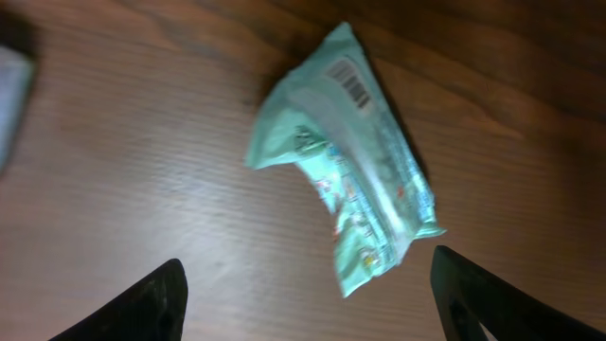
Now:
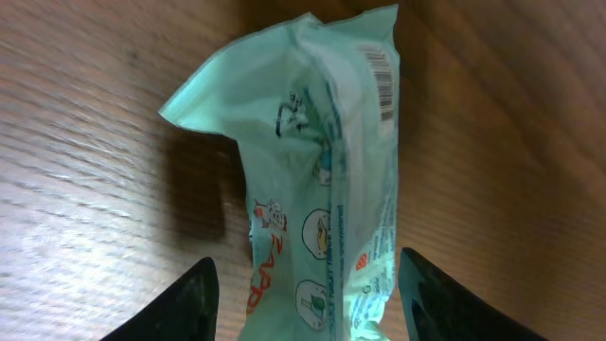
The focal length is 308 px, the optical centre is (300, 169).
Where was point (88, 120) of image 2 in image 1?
[164, 160]
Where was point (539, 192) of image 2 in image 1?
[516, 152]
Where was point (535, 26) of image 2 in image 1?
[473, 18]
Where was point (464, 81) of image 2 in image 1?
[409, 80]
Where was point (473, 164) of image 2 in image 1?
[435, 140]
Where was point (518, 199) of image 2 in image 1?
[492, 161]
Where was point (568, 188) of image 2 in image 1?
[553, 144]
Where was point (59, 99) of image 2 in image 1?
[149, 153]
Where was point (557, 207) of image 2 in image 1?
[543, 163]
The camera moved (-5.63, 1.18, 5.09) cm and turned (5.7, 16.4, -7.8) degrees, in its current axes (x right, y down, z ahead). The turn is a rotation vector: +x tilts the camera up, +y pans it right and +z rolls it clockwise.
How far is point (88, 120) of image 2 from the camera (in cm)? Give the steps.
In image 1: (164, 160)
Lens distortion: small
Without the rotation = (164, 160) rotated by (-5.7, -16.4, 7.8) degrees = (41, 163)
Shift in x = 41 - 88 = -47 px
Pixels from centre = 41 - 300 = -259 px
Depth = (focal length · move right - pixels from centre · move ahead) / shift = (308 · (-5.63) - (-259) · 5.09) / (-47) = (-1734.04 - (-1318.31)) / (-47) = -415.73 / (-47) = 8.8 cm
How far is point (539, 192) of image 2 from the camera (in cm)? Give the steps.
In image 1: (516, 152)
Lens distortion: small
Without the rotation = (516, 152) rotated by (-5.7, -16.4, 7.8) degrees = (403, 203)
Shift in x = 403 - 539 = -136 px
Pixels from centre = 403 - 300 = 103 px
Depth = (focal length · move right - pixels from centre · move ahead) / shift = (308 · (-5.63) - 103 · 5.09) / (-136) = (-1734.04 - 524.27) / (-136) = -2258.31 / (-136) = 16.6 cm
